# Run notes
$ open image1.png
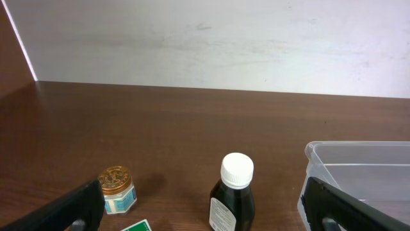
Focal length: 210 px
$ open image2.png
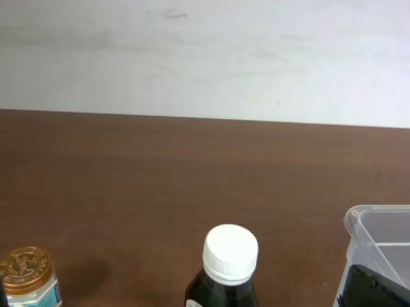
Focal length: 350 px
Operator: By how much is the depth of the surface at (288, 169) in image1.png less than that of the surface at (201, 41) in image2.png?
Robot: 23.1 cm
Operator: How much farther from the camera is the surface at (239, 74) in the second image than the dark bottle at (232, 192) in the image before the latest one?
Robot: 40.8 cm
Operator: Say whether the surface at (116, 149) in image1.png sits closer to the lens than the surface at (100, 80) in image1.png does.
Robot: yes
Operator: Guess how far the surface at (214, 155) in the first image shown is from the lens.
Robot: ~37.1 cm
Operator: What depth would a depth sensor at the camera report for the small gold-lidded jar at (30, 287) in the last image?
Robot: ~22.9 cm
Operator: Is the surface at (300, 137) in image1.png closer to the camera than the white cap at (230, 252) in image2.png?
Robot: no
